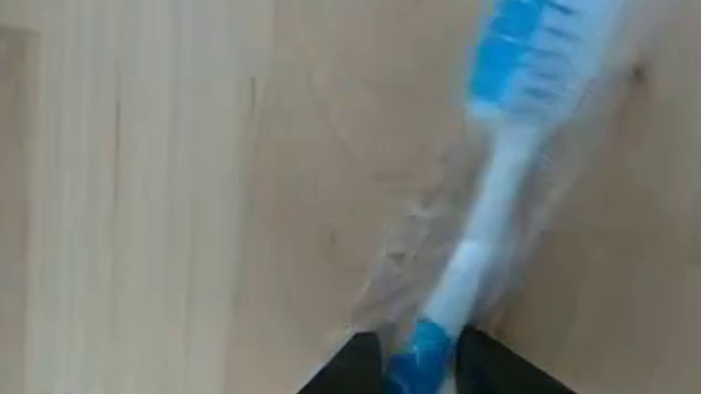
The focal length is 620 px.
* **wrist image vertical delta from the gripper's centerline to the blue toothbrush located at (498, 181):** Up 3.4 centimeters.
* **depth of the blue toothbrush located at (498, 181):** 8.7 centimeters.
